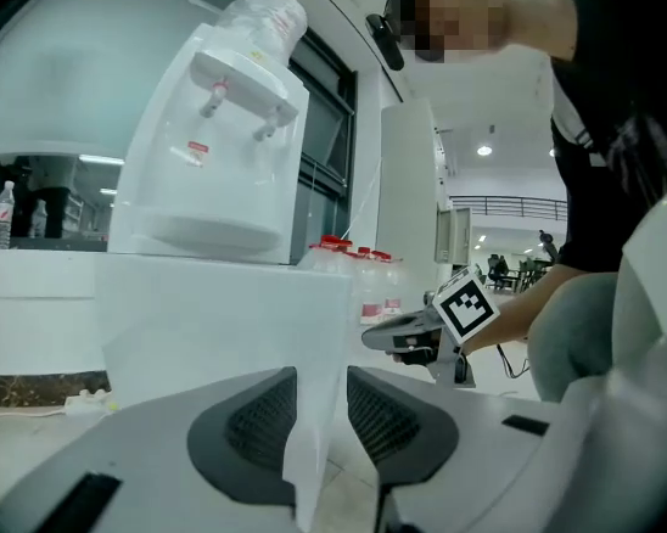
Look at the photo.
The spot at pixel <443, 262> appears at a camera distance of 131cm.
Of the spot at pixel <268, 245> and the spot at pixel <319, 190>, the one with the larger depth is the spot at pixel <319, 190>.
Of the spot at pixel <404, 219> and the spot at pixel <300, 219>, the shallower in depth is the spot at pixel <404, 219>.
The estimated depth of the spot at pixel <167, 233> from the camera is 18cm.
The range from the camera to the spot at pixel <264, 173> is 33cm.
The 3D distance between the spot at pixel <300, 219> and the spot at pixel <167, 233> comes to 136cm.
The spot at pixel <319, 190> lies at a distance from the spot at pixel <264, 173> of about 120cm.
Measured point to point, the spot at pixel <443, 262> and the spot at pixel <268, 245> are 139cm apart.
